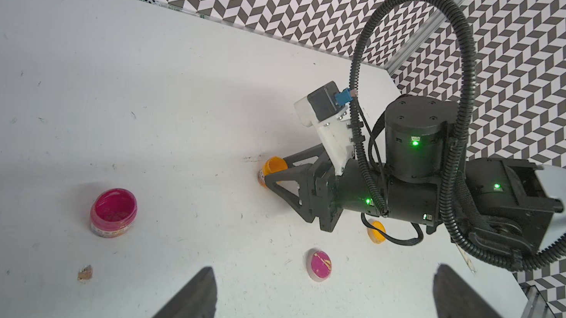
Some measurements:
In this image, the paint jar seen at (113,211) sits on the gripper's left.
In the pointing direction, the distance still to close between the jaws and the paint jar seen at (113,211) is 13 centimetres.
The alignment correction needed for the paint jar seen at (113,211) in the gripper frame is 19 centimetres to the left and 10 centimetres down.
